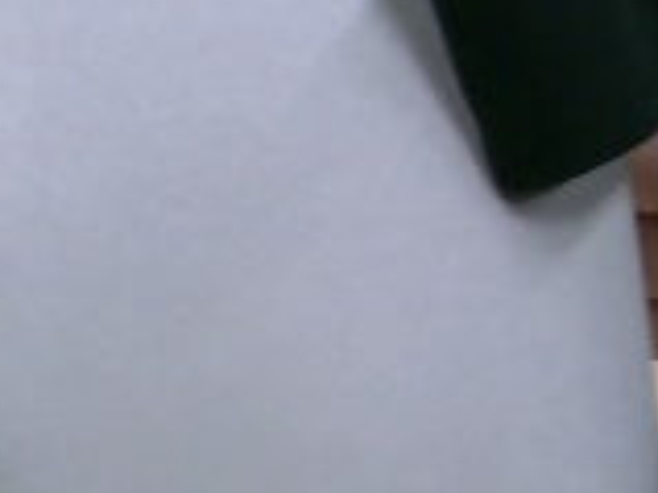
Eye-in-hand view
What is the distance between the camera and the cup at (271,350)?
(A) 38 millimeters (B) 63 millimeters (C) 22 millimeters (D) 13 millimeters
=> B
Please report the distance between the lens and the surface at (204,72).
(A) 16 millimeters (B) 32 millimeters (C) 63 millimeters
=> C
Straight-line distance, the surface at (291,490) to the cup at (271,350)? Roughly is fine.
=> 10 millimeters.
